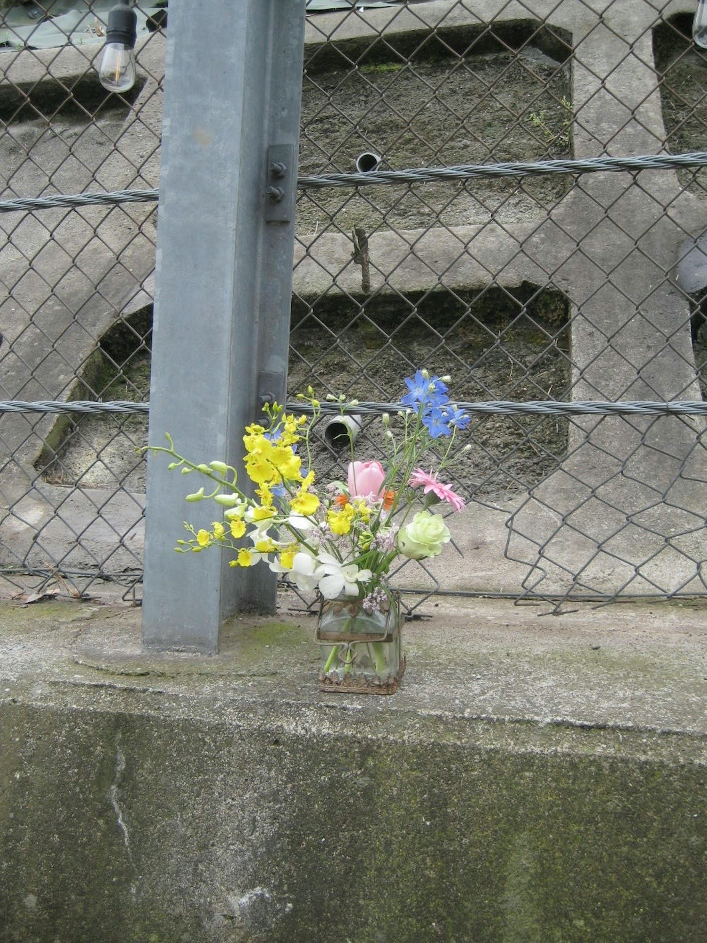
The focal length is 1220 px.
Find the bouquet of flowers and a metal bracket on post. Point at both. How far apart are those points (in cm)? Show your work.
Bouquet of flowers: at (335, 511), depth: about 150.5 cm
Metal bracket on post: at (280, 184), depth: about 175.6 cm
Gap in the image plane: about 47.0 cm
Depth gap = 175.6 - 150.5 = 25.1 cm
Total distance = sqrt(gap in the image plane^2 + depth gap^2) = sqrt(47.0^2 + 25.1^2) = 53.3 cm
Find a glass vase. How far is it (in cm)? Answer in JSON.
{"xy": [360, 646], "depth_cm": 152.9}
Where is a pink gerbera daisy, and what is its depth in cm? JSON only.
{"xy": [436, 488], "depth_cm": 146.3}
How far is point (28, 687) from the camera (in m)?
1.582
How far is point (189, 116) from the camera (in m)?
1.666
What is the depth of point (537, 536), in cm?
226.5
